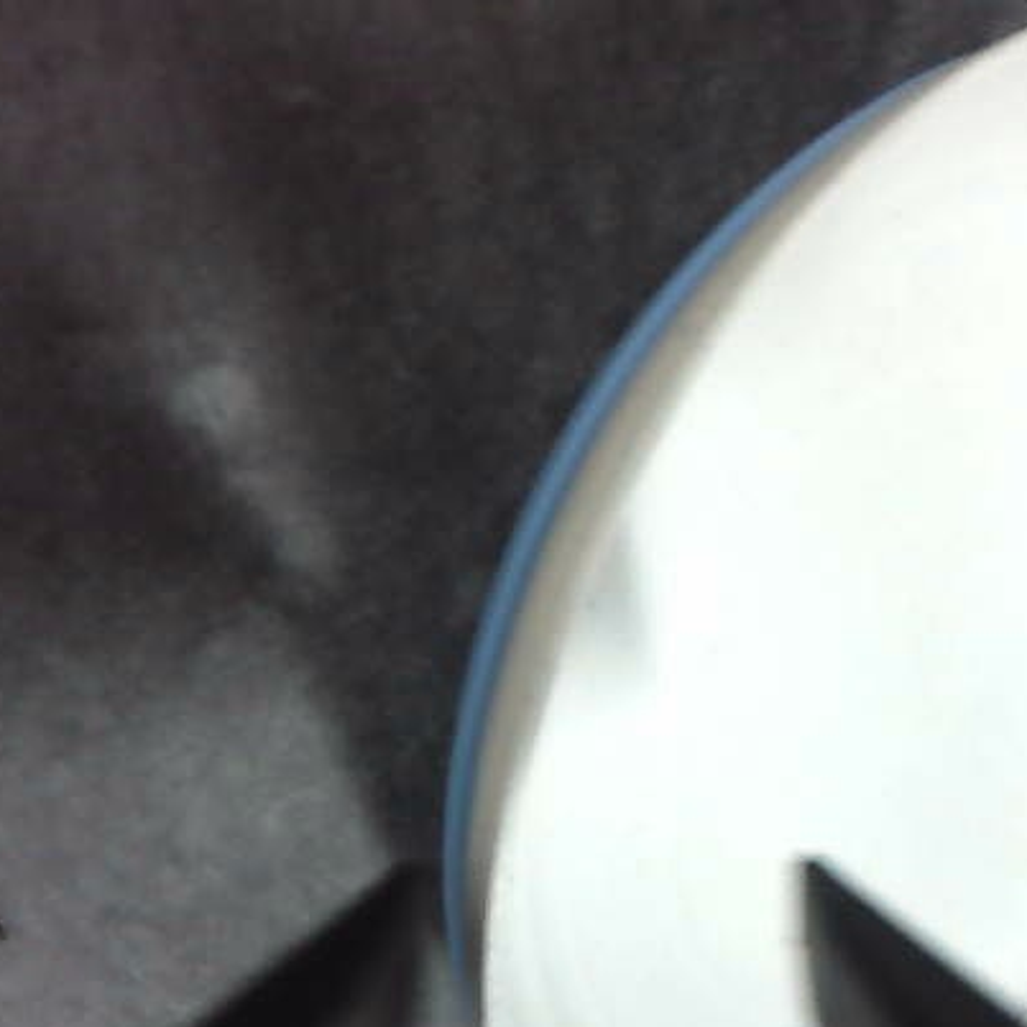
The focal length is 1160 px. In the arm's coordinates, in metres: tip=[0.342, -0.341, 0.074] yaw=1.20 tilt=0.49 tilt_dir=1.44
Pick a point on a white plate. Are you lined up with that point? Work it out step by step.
White plate: pixel (961, 555)
Spot straight below the gripper: (506, 788)
Gap right in the image ≈ 0.082 m
Gap up in the image ≈ 0.022 m
Image right, in the arm's axes = (cos(yaw), sin(yaw)) = (cos(1.20), sin(1.20)) = (0.362, 0.932)
Image up, in the arm's axes = (-sin(yaw), cos(yaw)) = (-0.932, 0.362)
Move = gap right * image right + gap up * image up = 0.082 * (0.362, 0.932) + 0.022 * (-0.932, 0.362) = (0.009, 0.084) m
Target = tip + move = (0.342, -0.341) + (0.009, 0.084) = (0.351, -0.257) m
Length of the move = sqrt(0.009^2 + 0.084^2) = 0.084 m
Lined up (within 0.02 m)? 0.084 >= 0.02, so no
